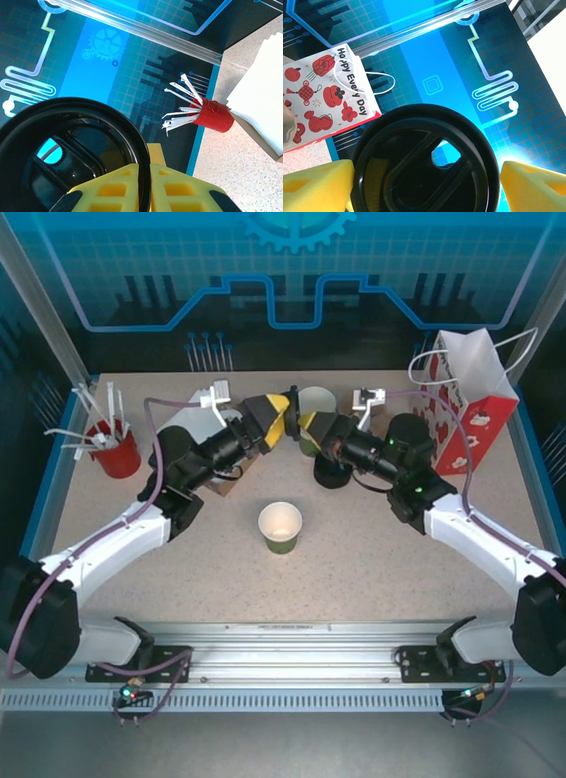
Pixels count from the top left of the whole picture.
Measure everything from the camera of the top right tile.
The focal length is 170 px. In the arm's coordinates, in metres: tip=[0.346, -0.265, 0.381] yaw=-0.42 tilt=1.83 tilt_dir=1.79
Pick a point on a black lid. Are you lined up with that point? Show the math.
Black lid: pixel (424, 163)
Where the gripper would land if it went straight down: (425, 169)
Error right in the image ≈ -0.004 m
Error up in the image ≈ 0.001 m
Image right, in the arm's axes = (cos(yaw), sin(yaw)) = (cos(-0.42), sin(-0.42)) = (0.913, -0.408)
Image up, in the arm's axes = (-sin(yaw), cos(yaw)) = (0.408, 0.913)
Move = error right · image right + error up · image up = -0.004 · (0.913, -0.408) + 0.001 · (0.408, 0.913) = (-0.003, 0.003) m
Target = tip + move = (0.346, -0.265) + (-0.003, 0.003) = (0.343, -0.262) m
Distance to move = √((-0.003)² + 0.003²) = 0.004 m
Lined up (within 0.02 m)? 0.004 < 0.02, so yes
